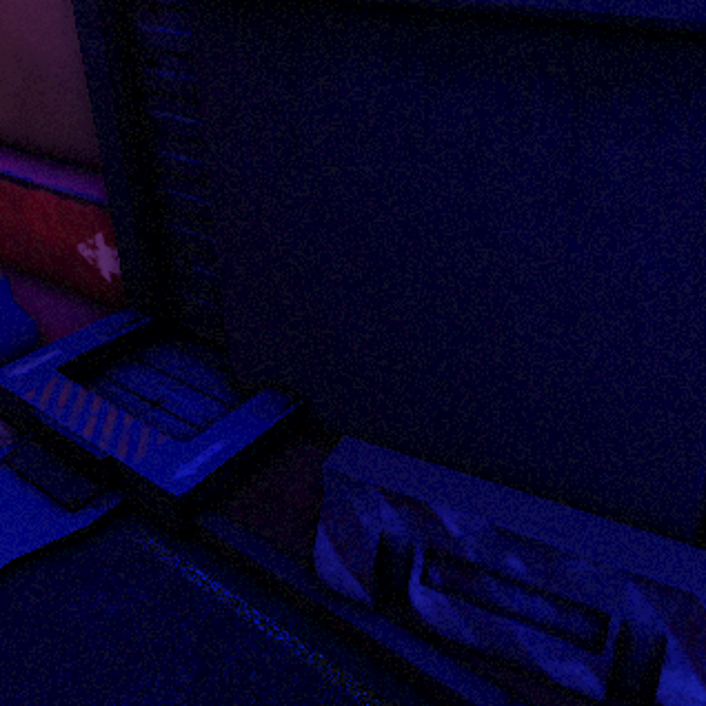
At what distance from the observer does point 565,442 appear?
14.8 ft

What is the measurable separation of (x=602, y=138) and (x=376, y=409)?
9.07ft

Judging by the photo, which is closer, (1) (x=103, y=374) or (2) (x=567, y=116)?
(2) (x=567, y=116)

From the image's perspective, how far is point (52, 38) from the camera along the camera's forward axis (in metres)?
7.34

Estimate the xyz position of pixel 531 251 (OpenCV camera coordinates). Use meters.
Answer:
(1.04, -0.60, 4.00)

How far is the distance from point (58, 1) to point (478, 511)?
21.3 ft

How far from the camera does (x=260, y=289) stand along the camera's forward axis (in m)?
5.70

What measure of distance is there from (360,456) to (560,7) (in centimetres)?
279

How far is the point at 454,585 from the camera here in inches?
170

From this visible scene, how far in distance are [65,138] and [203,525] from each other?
5063 mm

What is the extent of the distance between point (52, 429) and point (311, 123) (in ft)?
10.6

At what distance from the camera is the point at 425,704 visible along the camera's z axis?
438 centimetres

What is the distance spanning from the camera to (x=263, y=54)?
4548 millimetres

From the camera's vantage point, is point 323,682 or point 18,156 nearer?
point 323,682

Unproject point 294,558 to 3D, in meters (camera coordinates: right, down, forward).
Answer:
(-0.38, 1.34, 5.03)

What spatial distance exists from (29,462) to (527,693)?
4.04m

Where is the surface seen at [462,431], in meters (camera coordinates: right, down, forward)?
(0.78, 0.52, 5.03)

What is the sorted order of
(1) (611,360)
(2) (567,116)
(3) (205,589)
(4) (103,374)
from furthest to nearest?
(4) (103,374) > (3) (205,589) > (1) (611,360) > (2) (567,116)

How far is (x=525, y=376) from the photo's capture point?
4.46 m

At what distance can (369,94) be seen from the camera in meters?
4.17

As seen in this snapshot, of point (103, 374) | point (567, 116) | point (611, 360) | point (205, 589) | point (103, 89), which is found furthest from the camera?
point (103, 374)

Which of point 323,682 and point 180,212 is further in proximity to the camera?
point 180,212

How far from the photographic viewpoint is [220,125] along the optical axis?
5.11 metres
